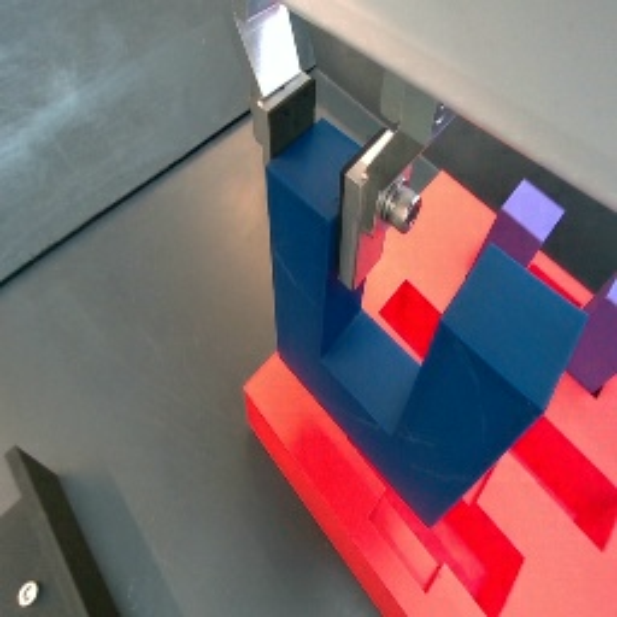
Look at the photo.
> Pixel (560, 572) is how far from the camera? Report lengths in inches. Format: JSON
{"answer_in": 8.0}
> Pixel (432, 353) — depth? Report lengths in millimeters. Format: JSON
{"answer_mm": 114}
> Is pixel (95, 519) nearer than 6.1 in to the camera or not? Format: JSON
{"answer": false}
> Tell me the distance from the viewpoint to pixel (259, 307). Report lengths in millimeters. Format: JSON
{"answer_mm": 328}
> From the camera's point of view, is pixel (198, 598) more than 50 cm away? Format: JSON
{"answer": false}
